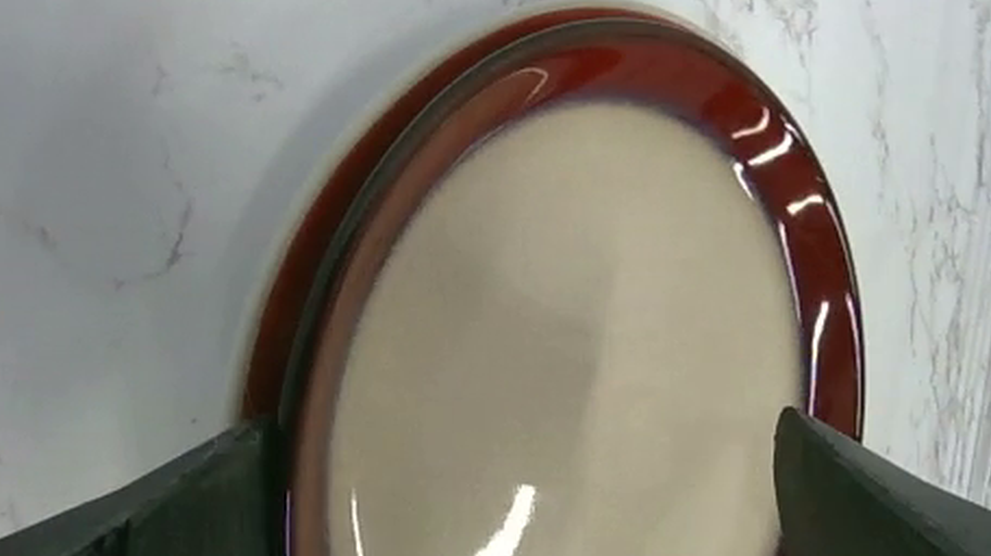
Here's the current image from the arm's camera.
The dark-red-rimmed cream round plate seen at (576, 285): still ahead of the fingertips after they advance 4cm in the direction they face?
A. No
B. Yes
B
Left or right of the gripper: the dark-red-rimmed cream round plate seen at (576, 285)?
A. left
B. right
B
